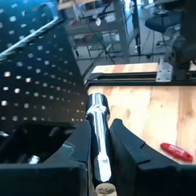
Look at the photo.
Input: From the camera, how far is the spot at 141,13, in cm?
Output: 246.8cm
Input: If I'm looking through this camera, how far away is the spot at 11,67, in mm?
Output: 216mm
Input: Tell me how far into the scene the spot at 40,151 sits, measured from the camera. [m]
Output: 0.226m
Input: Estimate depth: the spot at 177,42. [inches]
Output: 22.2in
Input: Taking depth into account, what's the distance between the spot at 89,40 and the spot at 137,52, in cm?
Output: 71.8cm
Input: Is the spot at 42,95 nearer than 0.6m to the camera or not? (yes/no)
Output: Yes
